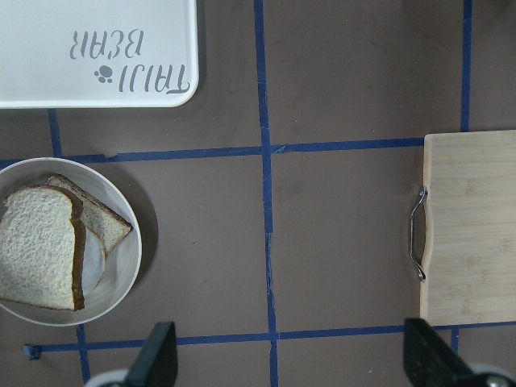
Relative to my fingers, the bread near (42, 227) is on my left.
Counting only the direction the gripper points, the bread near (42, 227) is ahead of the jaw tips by 260 mm.
